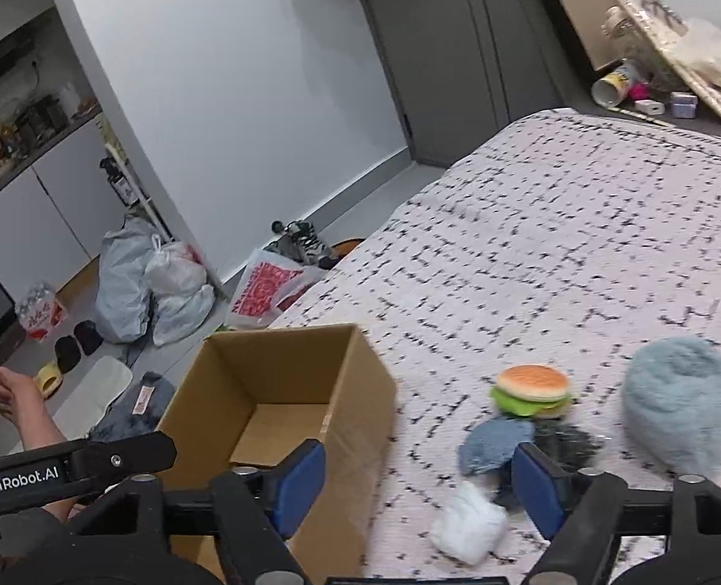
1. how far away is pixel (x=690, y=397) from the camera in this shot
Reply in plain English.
Seen from the camera, pixel (x=690, y=397) lies at a depth of 21.0cm.
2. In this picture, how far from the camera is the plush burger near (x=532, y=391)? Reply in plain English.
The plush burger near (x=532, y=391) has a depth from the camera of 29.8cm.
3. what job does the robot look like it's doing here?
It seems to be picking up small soft items from the patterned cloth, probably to put them in the cardboard box.
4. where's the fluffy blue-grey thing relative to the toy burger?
to the right of the burger
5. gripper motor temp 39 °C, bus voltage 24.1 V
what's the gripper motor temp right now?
39 °C
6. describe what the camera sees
A two-jawed gripper with blue pads is over a white cloth with black marks, with an open cardboard box, a toy burger and some soft items nearby, and bags on the floor of the room behind.
